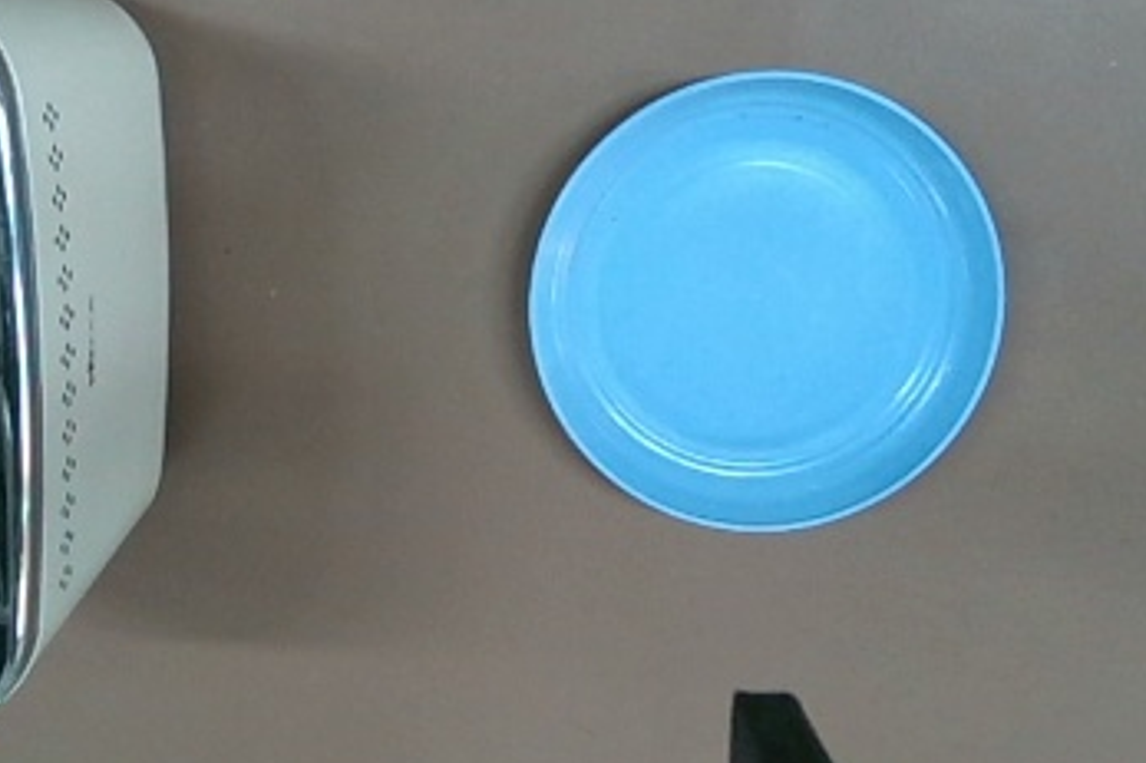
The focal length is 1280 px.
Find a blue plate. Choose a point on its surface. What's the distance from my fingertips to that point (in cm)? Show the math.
Where the fingertips would meet: pixel (363, 726), depth: about 16.4 cm
Blue plate: pixel (767, 295), depth: about 55.3 cm
Ahead = object depth - fingertip depth = 55.3 - 16.4 = 38.9 cm
Right of the fingertips: about 15.0 cm
Down from the fingertips: about -3.9 cm
Straight-line distance = sqrt(ahead^2 + right^2 + down^2) = sqrt(38.9^2 + 15.0^2 + (-3.9)^2) = 41.9 cm
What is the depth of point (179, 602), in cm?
59.5
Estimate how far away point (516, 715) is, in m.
0.598
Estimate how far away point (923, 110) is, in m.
0.544
